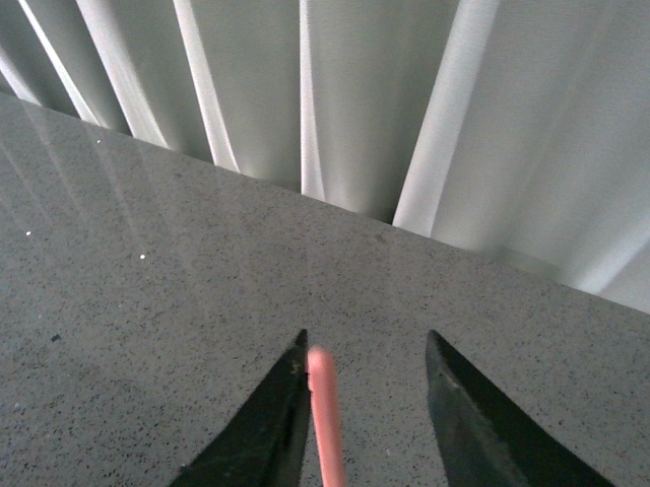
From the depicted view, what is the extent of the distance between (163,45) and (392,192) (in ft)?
1.018

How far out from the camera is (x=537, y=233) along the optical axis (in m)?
0.415

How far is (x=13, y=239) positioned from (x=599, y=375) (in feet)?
1.975

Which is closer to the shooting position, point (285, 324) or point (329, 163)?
point (285, 324)

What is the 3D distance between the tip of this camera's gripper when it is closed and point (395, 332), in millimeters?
280

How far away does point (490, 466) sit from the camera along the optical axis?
66 mm

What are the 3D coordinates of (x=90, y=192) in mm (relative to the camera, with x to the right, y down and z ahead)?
(-293, -70, 501)

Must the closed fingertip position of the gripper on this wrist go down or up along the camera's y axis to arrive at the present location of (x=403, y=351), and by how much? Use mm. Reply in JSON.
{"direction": "down", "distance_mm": 68}

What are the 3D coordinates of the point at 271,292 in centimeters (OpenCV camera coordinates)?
(-5.3, 4.4, 39.9)

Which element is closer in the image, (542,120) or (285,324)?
(542,120)

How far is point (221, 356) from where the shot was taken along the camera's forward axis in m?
0.352

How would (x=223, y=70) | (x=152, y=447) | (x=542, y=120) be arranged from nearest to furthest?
(x=152, y=447)
(x=542, y=120)
(x=223, y=70)

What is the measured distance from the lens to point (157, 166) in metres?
0.533

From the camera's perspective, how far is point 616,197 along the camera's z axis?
35.2 cm

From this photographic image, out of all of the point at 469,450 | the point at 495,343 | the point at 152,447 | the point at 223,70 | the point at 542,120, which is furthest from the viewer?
the point at 223,70

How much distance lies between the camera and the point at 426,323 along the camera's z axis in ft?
1.232

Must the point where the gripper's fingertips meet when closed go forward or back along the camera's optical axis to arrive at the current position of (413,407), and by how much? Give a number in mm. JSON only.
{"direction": "forward", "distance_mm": 221}

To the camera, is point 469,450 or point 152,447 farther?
point 152,447

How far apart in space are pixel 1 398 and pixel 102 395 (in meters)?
0.081

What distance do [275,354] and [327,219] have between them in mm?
176

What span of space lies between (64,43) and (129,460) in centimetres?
52.0

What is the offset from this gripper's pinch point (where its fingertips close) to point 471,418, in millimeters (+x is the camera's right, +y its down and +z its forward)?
(18, 8, -29)

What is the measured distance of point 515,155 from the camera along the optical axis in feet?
1.141

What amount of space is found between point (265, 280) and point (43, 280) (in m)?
0.227

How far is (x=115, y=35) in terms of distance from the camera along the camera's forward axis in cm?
45.5

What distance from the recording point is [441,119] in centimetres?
33.5

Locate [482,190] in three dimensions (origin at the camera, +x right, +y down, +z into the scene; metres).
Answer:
(0.149, -0.055, 0.381)
